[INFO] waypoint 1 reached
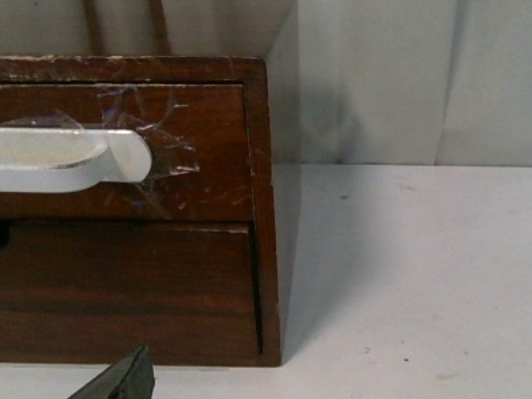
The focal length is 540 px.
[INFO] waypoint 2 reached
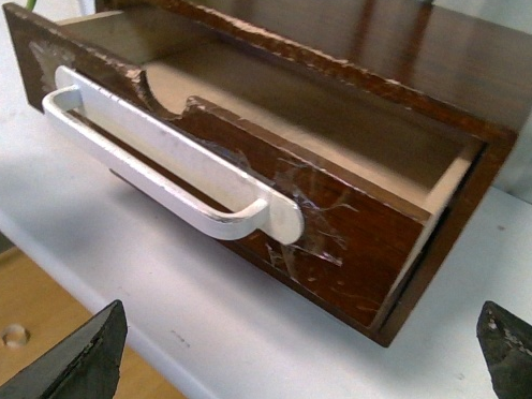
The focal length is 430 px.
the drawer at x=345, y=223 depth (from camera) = 8 inches
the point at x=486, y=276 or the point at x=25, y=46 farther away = the point at x=486, y=276
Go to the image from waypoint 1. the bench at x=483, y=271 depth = 18 inches
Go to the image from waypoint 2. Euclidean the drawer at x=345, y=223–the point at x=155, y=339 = 8 inches
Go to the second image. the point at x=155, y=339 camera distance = 13 inches
